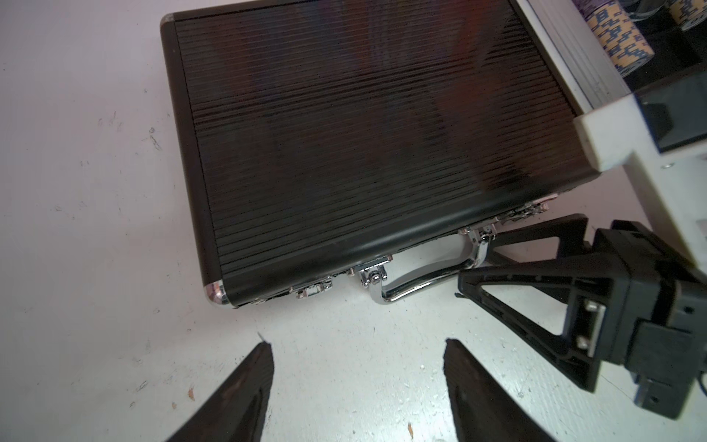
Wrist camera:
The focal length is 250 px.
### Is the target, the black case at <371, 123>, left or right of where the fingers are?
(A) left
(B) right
(B) right

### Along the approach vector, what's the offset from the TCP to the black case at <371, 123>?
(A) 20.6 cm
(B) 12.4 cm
(B) 12.4 cm

